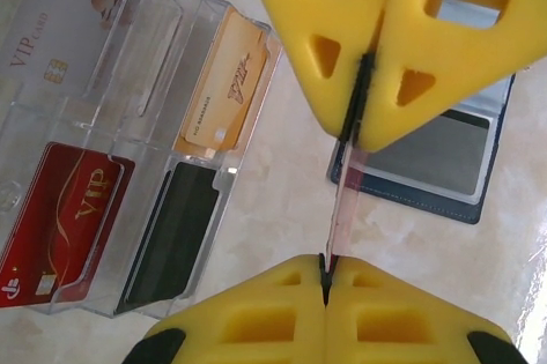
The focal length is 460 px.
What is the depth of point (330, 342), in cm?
6.1
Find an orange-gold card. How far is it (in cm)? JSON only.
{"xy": [236, 58], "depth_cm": 29.1}
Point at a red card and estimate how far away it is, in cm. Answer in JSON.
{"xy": [65, 220], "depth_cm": 24.3}
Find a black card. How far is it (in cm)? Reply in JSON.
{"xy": [160, 274], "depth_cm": 27.7}
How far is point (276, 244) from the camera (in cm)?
31.1
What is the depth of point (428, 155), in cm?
30.5
